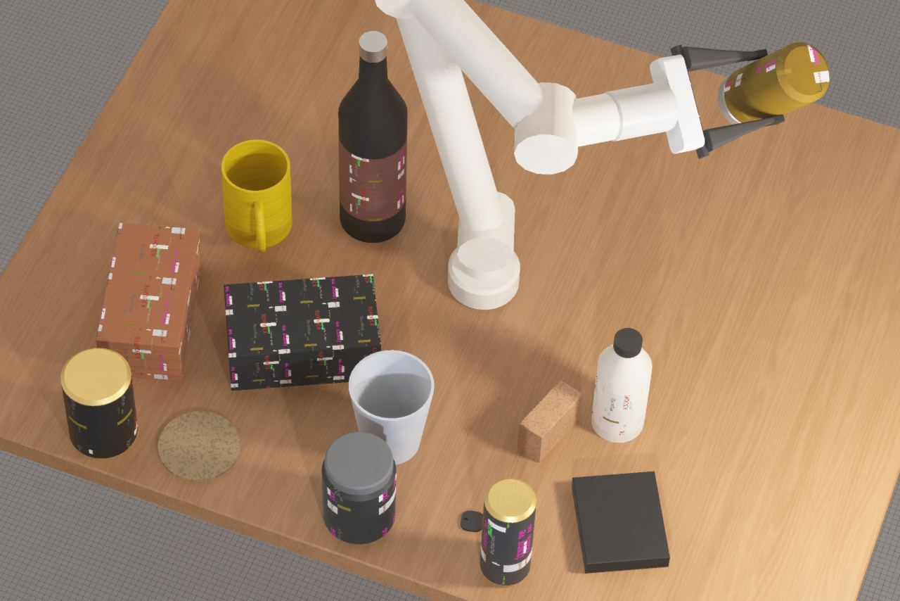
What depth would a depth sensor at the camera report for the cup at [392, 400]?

That's 9.7 feet.

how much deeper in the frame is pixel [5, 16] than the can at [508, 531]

Just about 5.1 feet.

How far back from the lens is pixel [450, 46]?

Around 8.7 feet.

